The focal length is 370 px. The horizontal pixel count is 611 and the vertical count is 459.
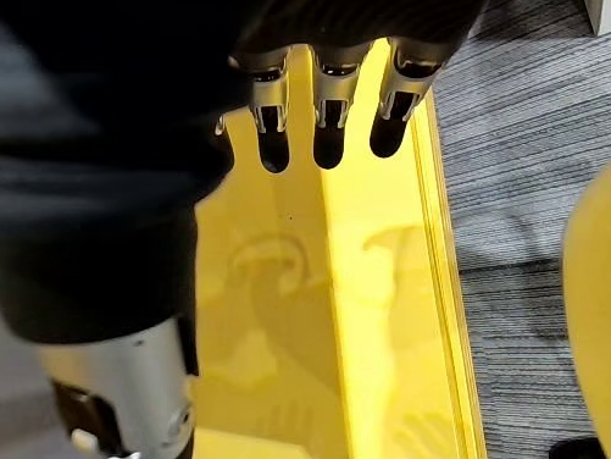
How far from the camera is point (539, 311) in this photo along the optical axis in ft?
1.74

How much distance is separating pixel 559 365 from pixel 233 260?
48.5cm

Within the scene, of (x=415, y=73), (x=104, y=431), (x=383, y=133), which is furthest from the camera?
(x=383, y=133)

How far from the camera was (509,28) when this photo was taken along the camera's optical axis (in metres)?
0.54

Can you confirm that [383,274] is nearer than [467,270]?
Yes

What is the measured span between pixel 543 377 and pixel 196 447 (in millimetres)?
529

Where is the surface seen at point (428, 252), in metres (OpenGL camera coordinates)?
(0.134, -0.025, -0.402)

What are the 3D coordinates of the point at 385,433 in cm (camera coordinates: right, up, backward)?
(8.9, -22.7, -41.1)

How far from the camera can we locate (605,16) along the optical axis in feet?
1.45

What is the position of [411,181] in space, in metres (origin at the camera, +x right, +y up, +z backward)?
(0.117, 0.053, -0.405)

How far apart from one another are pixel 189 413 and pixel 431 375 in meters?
0.37

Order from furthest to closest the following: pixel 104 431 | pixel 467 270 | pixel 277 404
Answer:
pixel 467 270
pixel 277 404
pixel 104 431

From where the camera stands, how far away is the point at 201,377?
57.6 cm

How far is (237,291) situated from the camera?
0.53m

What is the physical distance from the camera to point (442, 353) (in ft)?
1.29

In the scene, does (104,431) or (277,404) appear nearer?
(104,431)

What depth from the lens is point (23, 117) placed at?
4.1 cm

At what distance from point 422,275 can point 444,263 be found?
0.03 meters

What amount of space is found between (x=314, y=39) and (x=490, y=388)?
639 mm

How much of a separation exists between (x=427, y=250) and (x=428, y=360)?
0.12m

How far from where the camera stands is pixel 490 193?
22.14 inches

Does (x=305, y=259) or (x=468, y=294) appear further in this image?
(x=468, y=294)

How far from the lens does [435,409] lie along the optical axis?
0.39m
